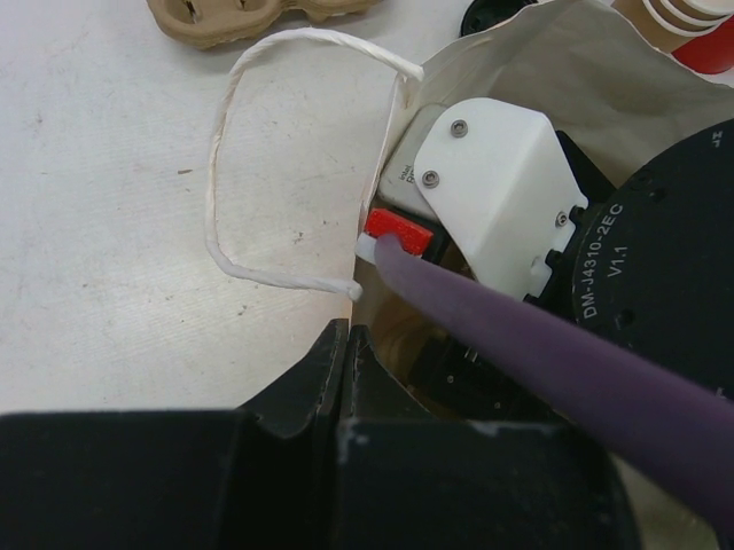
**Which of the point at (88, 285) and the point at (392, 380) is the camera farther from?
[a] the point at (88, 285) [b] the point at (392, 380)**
a

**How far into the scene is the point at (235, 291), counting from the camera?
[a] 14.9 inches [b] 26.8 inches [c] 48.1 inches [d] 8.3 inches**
a

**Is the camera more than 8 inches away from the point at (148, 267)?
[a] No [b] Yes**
b

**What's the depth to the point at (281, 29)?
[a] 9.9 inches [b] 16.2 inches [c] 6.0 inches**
b

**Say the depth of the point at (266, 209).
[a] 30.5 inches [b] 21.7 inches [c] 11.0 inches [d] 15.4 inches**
d

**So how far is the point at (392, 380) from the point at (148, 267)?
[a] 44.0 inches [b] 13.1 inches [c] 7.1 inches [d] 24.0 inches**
b

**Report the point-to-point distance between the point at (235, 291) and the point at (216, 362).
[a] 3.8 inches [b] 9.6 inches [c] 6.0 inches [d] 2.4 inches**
d

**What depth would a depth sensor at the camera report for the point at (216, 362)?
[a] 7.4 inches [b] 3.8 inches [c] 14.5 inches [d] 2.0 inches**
c

